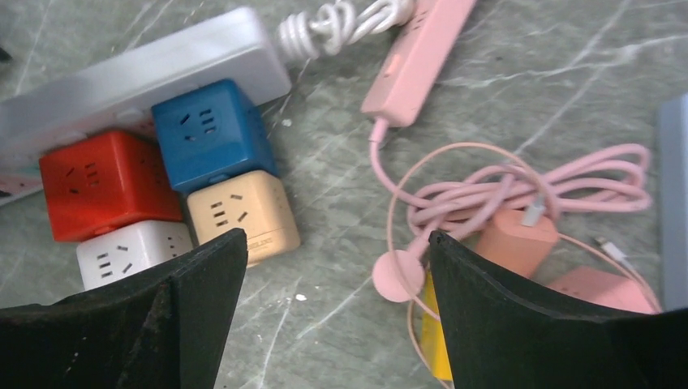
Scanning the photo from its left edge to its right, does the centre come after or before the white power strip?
After.
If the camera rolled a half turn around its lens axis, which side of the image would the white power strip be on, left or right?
Right.
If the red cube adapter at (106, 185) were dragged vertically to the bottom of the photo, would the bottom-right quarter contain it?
No.
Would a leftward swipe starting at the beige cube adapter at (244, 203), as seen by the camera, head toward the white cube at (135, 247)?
Yes.
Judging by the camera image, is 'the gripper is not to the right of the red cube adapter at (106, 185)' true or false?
False.
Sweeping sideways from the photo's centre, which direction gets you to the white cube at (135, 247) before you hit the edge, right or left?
Left.
